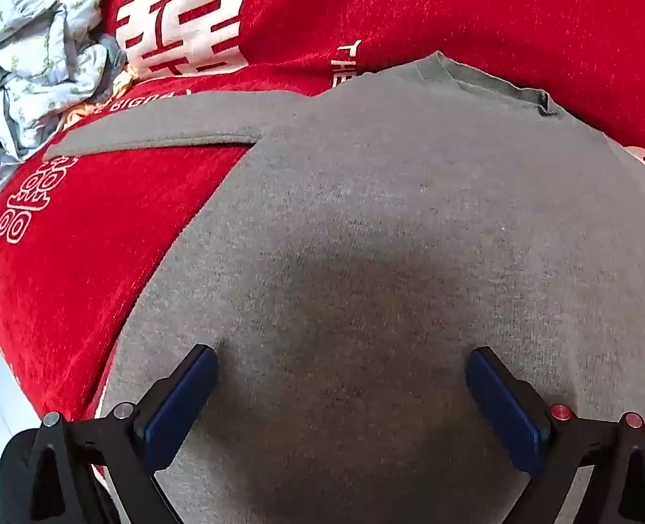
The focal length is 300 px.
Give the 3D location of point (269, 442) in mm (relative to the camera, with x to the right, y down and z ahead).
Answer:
(-21, 70, 98)

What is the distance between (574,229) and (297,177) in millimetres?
173

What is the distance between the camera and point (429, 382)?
0.10 m

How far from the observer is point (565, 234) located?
0.13 meters

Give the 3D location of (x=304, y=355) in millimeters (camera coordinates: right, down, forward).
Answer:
(-8, 38, 116)

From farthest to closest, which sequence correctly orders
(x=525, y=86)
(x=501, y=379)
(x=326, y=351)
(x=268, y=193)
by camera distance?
(x=525, y=86) > (x=268, y=193) > (x=326, y=351) > (x=501, y=379)

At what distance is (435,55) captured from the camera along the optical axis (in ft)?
0.81

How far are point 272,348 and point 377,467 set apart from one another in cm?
6.4

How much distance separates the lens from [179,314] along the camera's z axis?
131 millimetres

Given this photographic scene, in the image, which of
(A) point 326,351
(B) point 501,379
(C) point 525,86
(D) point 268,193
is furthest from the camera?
(C) point 525,86

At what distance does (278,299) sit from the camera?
13.0 centimetres

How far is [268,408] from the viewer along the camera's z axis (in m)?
0.11

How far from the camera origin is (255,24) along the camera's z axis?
0.30 metres

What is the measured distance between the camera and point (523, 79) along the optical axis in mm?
226

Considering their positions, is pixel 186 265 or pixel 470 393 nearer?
pixel 470 393

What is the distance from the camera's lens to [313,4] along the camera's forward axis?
26.1 cm

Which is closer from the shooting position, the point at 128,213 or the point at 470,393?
the point at 470,393

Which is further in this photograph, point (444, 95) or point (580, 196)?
point (444, 95)

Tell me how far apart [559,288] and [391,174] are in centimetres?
11.3

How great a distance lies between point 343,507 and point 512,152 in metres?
0.23

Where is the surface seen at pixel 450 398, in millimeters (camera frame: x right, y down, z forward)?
(49, 53, 99)

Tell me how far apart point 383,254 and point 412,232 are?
0.02 metres

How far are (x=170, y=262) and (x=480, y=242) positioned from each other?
0.16 m
